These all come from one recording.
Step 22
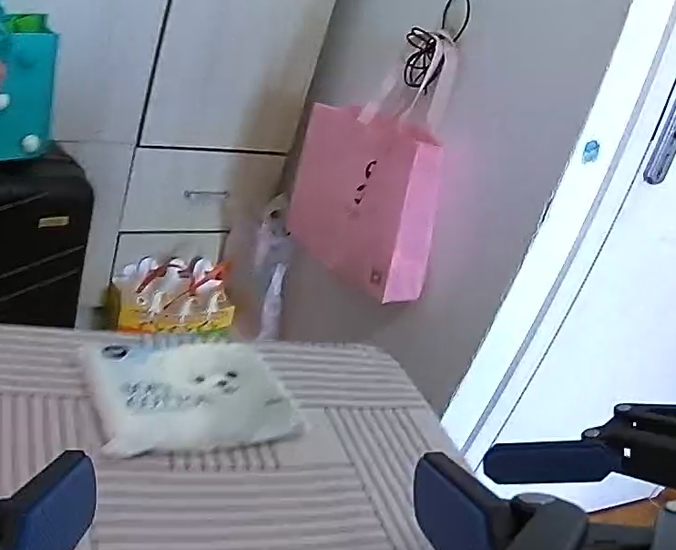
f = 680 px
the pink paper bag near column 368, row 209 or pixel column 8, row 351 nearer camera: pixel column 8, row 351
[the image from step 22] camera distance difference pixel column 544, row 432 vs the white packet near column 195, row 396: 30.2 inches
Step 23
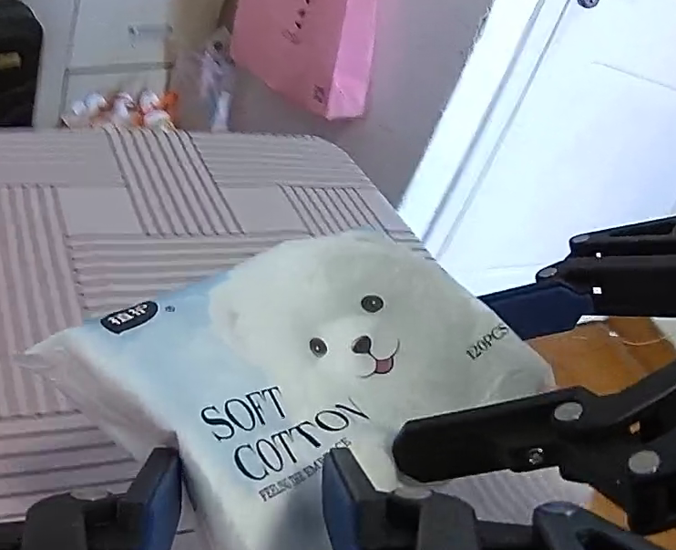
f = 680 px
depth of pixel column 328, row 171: 23.1 inches
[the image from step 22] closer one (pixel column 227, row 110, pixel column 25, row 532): pixel column 25, row 532
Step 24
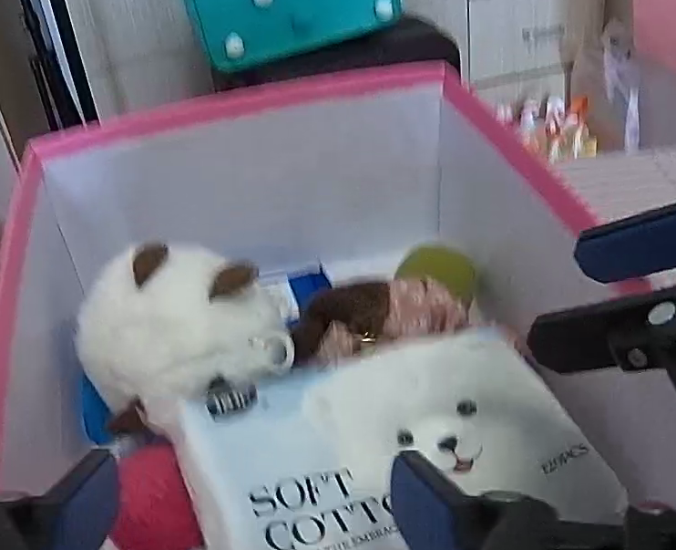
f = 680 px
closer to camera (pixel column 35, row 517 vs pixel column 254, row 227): pixel column 35, row 517
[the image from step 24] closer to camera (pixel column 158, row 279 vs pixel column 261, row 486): pixel column 261, row 486
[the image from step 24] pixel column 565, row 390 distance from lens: 10.1 inches
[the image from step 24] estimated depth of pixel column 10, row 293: 8.5 inches
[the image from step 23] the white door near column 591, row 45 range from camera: 40.5 inches
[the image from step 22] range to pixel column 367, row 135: 43.3 inches
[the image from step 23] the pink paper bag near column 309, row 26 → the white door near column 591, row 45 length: 18.5 inches
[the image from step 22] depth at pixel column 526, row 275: 37.0 inches
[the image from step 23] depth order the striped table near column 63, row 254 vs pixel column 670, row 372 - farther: the striped table near column 63, row 254
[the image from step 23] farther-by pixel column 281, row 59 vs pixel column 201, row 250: 27.6 inches
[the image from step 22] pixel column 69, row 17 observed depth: 39.5 inches
